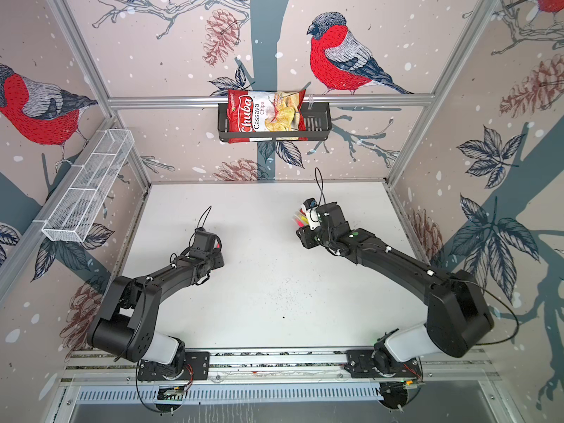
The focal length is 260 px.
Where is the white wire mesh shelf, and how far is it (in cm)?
(107, 155), 89.2 cm
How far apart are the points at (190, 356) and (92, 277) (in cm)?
44.0
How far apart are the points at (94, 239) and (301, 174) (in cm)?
90.4
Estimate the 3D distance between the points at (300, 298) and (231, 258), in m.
0.289
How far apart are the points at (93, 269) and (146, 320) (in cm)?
58.0
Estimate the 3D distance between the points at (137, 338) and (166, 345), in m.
0.240
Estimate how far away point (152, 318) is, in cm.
46.0
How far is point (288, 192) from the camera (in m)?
1.208
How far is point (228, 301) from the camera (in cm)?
86.9
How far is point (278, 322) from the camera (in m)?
0.836
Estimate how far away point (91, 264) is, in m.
0.880
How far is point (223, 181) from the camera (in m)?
1.276
